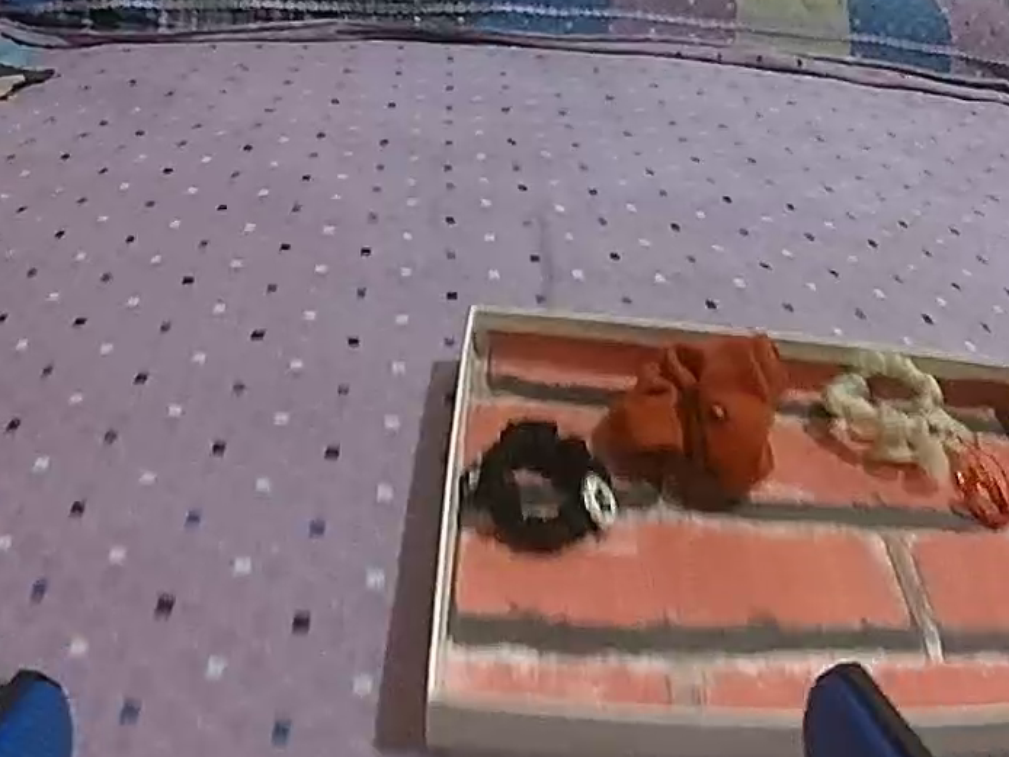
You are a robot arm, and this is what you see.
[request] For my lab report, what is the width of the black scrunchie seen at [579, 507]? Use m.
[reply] 0.057
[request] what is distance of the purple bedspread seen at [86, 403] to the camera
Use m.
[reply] 0.434
